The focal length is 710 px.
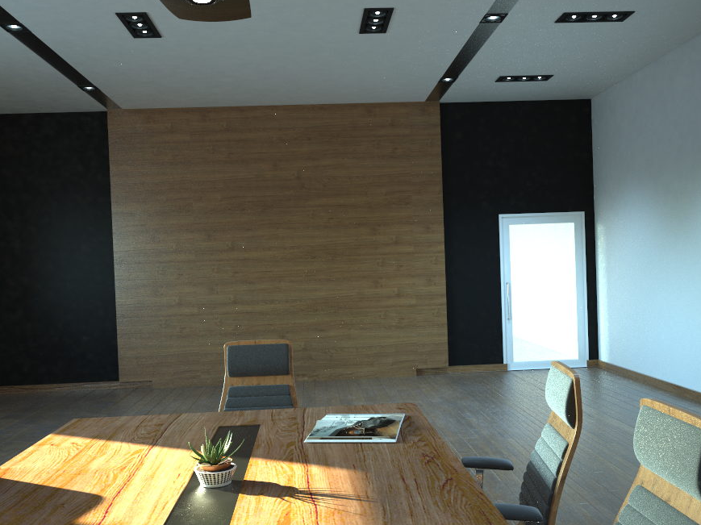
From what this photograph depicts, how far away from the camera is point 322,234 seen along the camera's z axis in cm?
963

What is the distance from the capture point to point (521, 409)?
7291 mm

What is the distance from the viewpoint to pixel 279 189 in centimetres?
960

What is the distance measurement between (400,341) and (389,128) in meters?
2.88

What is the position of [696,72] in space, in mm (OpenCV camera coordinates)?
(3495, -1913, 7287)

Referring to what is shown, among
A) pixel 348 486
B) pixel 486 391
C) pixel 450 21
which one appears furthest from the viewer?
pixel 486 391

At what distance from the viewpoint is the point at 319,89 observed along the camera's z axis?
8866mm

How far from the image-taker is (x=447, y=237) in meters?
9.83

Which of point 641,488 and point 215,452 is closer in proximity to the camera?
point 641,488

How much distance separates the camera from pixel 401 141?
31.8 feet

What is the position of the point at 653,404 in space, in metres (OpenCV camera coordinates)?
(0.87, 0.41, 2.04)

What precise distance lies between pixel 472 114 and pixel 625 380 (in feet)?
13.2

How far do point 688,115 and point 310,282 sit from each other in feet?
16.1

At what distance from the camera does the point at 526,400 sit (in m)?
7.74

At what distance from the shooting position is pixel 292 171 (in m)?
9.61

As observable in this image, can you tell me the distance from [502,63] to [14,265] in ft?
22.1

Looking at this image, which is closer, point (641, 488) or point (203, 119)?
point (641, 488)

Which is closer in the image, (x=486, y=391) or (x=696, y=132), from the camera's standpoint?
(x=696, y=132)

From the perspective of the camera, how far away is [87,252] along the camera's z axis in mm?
9544

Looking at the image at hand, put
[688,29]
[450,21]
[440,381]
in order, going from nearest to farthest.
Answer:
[450,21], [688,29], [440,381]

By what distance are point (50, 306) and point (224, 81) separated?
390 cm

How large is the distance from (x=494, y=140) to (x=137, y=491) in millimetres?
8300

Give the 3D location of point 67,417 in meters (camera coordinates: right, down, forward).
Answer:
(-3.08, 1.69, 7.72)
